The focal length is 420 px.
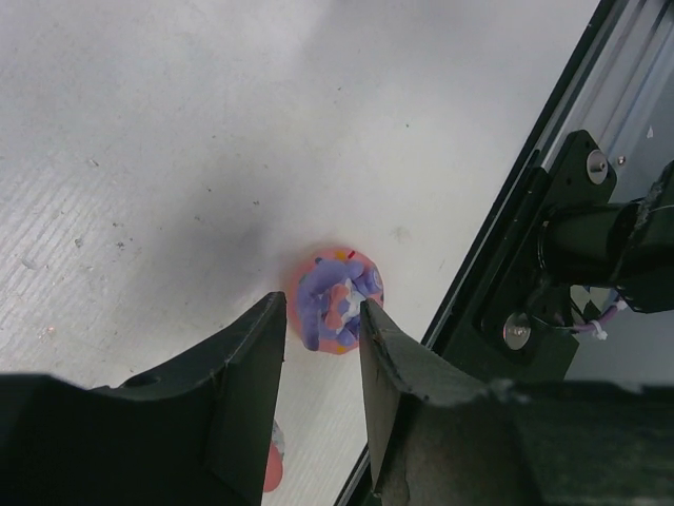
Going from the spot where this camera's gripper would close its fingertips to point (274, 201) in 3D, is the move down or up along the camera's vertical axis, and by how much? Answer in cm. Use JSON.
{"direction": "up", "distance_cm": 4.9}

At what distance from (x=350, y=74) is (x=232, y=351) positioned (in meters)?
0.21

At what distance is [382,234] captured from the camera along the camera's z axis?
0.27 meters

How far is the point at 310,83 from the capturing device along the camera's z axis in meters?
0.24

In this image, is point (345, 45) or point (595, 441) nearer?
point (595, 441)

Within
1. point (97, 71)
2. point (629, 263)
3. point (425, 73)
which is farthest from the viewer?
point (425, 73)

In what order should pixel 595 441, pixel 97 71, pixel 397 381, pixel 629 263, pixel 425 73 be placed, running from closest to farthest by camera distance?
pixel 595 441 < pixel 397 381 < pixel 97 71 < pixel 629 263 < pixel 425 73

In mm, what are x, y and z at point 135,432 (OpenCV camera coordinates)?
(-23, 20, 48)

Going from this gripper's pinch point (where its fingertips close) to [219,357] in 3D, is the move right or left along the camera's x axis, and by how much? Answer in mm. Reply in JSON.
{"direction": "left", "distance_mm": 20}

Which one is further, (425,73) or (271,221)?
(425,73)

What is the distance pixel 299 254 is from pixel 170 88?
0.367ft

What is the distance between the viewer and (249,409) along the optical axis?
9.3cm

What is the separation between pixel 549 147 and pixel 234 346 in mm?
330

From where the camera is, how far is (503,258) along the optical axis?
0.32m

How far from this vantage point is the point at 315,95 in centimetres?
24.6

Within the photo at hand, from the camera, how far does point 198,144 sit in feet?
0.71

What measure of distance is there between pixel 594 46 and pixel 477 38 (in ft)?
0.47

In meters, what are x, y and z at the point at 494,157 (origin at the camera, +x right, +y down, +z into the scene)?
(0.121, -0.076, 0.312)

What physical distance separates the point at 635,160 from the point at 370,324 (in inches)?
16.36

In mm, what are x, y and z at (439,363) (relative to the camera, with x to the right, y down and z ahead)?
(22, 22, 87)

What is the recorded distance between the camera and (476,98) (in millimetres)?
301

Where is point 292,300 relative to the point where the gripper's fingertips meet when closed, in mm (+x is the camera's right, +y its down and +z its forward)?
(-20, 8, 92)

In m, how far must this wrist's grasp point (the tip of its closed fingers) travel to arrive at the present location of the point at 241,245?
0.10

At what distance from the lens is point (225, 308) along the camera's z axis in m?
0.23

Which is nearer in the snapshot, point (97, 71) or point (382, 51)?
point (97, 71)

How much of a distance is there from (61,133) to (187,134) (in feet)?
0.19

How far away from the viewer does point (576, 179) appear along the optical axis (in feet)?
1.12
